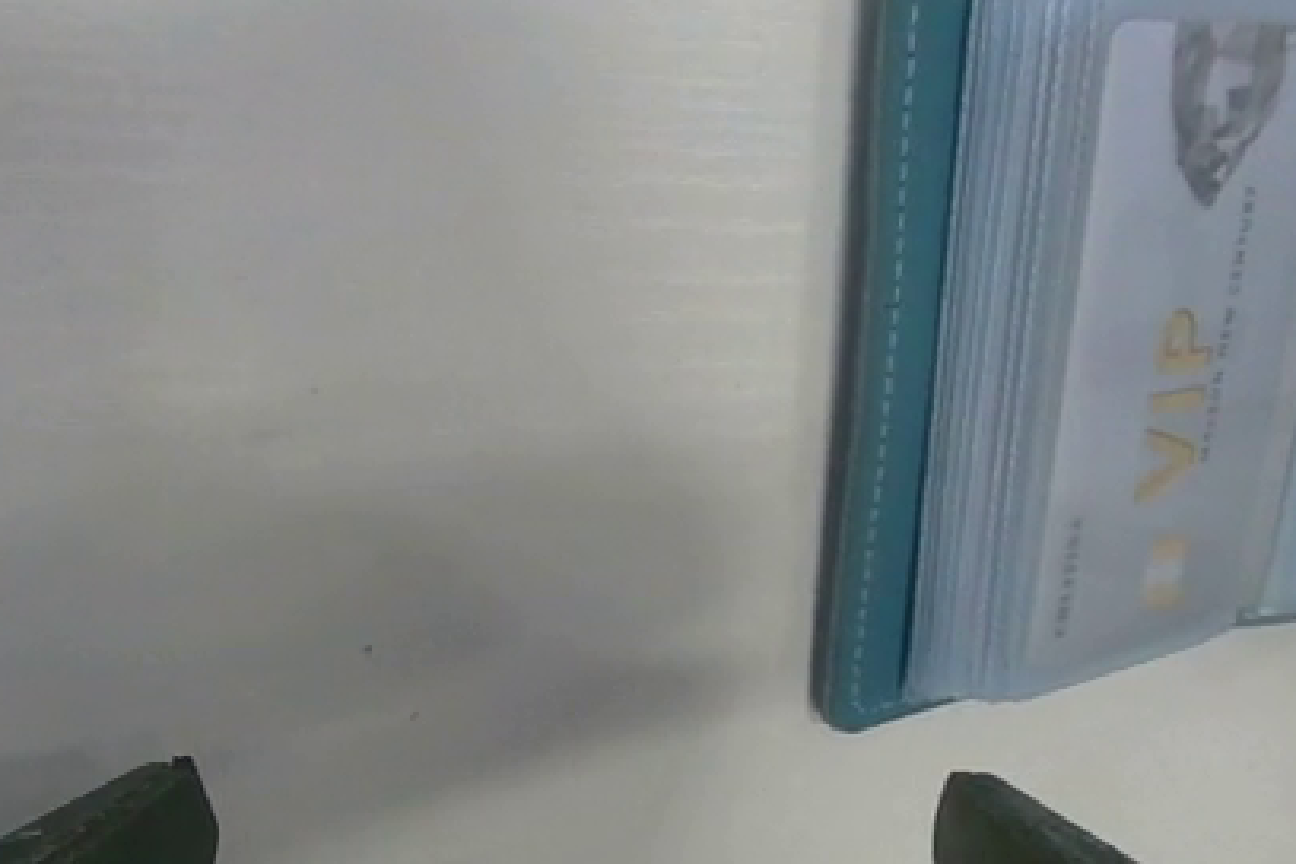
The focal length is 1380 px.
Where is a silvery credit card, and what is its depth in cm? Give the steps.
Position in the image: (1230, 96)
Edges: (1149, 655), (1243, 23)
Apparent size = sqrt((1243 - 1149)^2 + (655 - 23)^2) = 639 px
Actual size ≈ 8.7 cm
Distance = focal length * actual size / apparent size = 1380 * 8.7 / 639 = 18.8 cm
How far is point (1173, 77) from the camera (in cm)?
17.0
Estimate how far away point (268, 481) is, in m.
0.15
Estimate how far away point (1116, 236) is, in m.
0.17
